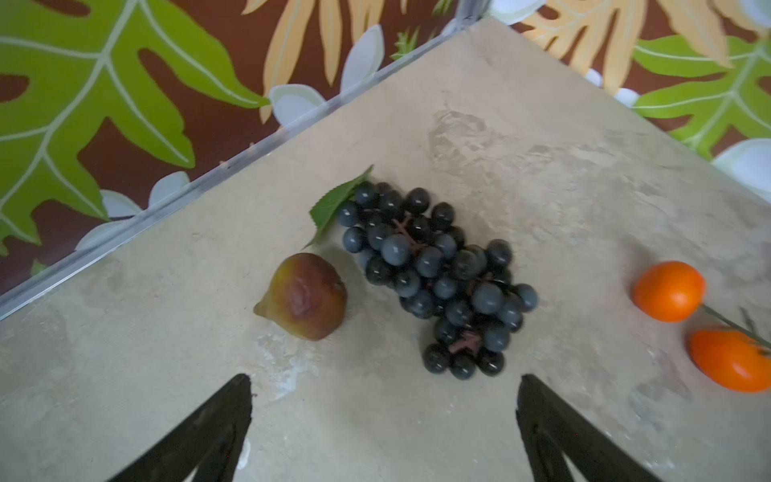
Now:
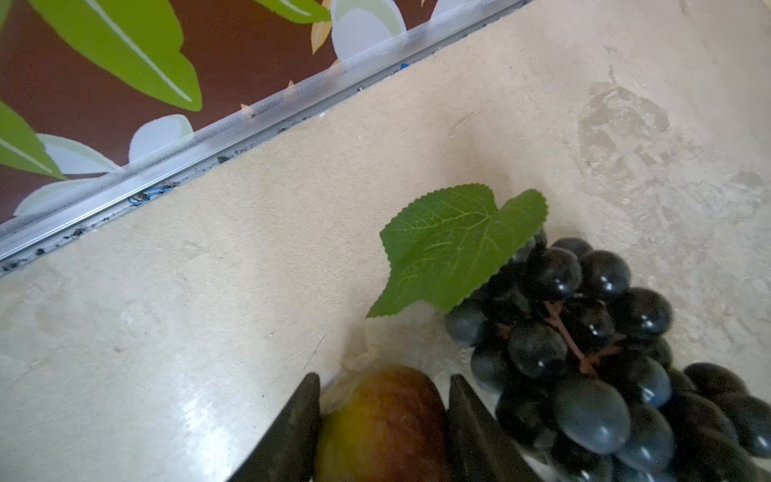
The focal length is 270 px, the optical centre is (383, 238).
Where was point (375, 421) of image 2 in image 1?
[293, 268]
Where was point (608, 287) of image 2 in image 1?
[418, 202]
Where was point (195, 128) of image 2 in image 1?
[191, 179]
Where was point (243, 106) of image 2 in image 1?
[222, 162]
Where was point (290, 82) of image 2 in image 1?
[251, 143]
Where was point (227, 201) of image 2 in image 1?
[215, 208]
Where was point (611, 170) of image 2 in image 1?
[450, 157]
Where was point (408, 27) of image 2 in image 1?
[326, 99]
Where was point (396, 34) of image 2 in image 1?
[319, 105]
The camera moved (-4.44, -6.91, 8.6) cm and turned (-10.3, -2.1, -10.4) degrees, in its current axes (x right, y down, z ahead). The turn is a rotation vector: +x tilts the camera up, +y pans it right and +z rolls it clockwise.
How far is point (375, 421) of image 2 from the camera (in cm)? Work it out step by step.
Match in image 1: (293, 268)
Lens distortion: small, but non-square pixels can throw off triangulation
Depth by eye ≈ 7.5 cm
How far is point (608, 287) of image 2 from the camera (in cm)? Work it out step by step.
Match in image 1: (418, 202)
Lens distortion: small
With the camera's turn undone = (418, 202) rotated by (10.3, 2.1, 10.4) degrees = (440, 159)
Shift in x = 440 - 608 = -168 px
Pixels from centre = 440 - 383 = 57 px
Depth = (focal length × move right - pixels from centre × move ahead) / shift = (270 × (-4.44) - 57 × 8.6) / (-168) = (-1198.8 - 490.2) / (-168) = -1689 / (-168) = 10.1 cm
